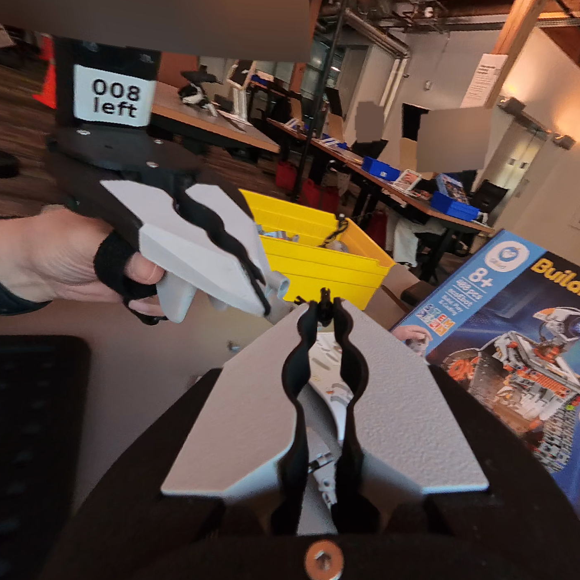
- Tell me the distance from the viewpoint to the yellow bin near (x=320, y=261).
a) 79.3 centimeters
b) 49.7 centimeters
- b
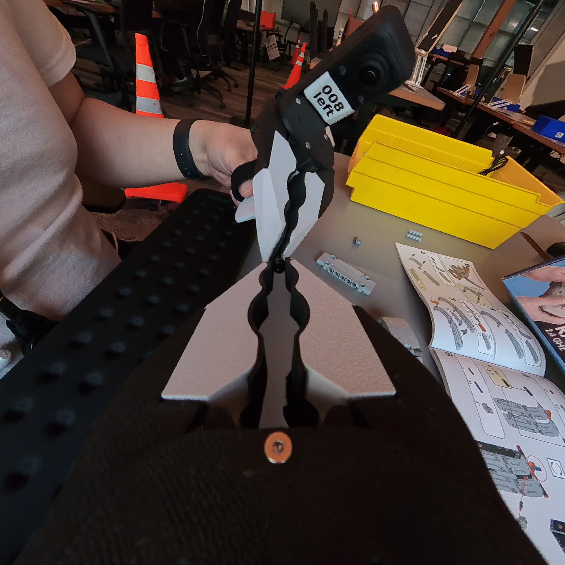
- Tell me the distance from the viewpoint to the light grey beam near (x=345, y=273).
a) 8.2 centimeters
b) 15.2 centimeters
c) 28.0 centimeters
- c
